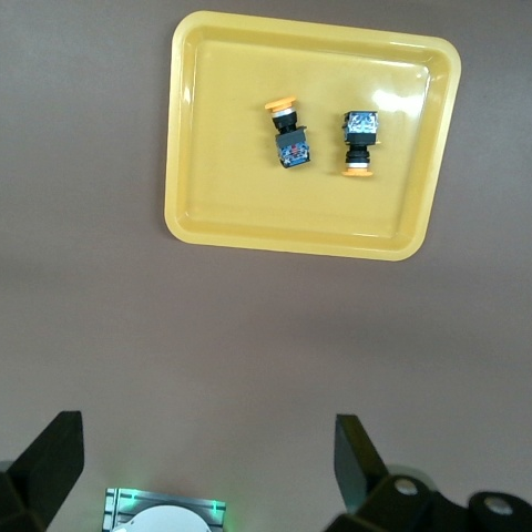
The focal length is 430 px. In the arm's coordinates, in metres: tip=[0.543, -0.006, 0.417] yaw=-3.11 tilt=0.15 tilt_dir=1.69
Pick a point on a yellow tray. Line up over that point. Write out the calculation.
Yellow tray: pixel (232, 196)
Where the gripper would land: (225, 230)
Offset right in the picture ≈ 0.010 m
Offset up in the picture ≈ 0.041 m
Picture right, in the arm's axes = (cos(yaw), sin(yaw)) = (cos(-3.11), sin(-3.11)) = (-1.000, -0.032)
Picture up, in the arm's axes = (-sin(yaw), cos(yaw)) = (0.032, -1.000)
Move = offset right · picture right + offset up · picture up = 0.010 · (-1.000, -0.032) + 0.041 · (0.032, -1.000) = (-0.009, -0.041) m
Goal = tip + move = (0.543, -0.006) + (-0.009, -0.041) = (0.534, -0.047) m
Distance to move = √((-0.009)² + (-0.041)²) = 0.042 m
Already lined up (within 0.02 m)? 0.042 ≥ 0.02, so no
